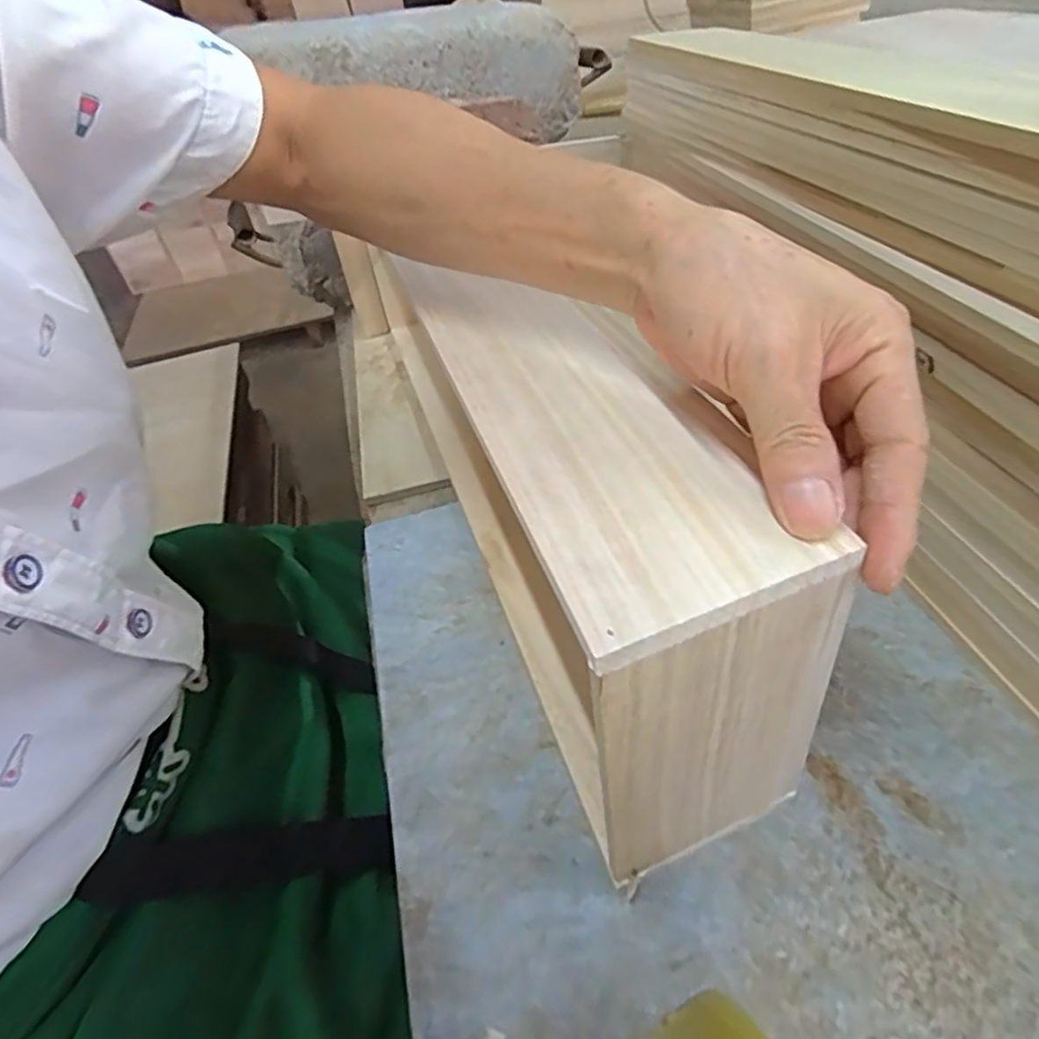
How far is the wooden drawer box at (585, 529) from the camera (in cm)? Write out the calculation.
Edges: (372, 251), (630, 884)
Physical span ~ 35.5 cm
Span in pixels = sqrt((630 - 372)**2 + (884 - 251)**2) = 684 px
Focal length ~ 630 px
Distance from the camera = focal length * physical span / span in pixels = 630 * 35.5 / 684 = 32.7 cm
